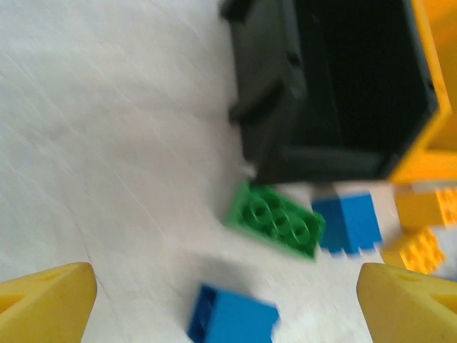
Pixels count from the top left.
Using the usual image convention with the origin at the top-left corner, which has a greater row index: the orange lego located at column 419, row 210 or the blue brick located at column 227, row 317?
the blue brick
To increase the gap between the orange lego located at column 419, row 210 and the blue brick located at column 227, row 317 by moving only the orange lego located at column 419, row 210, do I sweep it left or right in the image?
right
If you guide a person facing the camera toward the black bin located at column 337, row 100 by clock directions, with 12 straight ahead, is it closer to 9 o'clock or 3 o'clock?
9 o'clock
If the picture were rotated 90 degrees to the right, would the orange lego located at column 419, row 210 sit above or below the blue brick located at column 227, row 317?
below
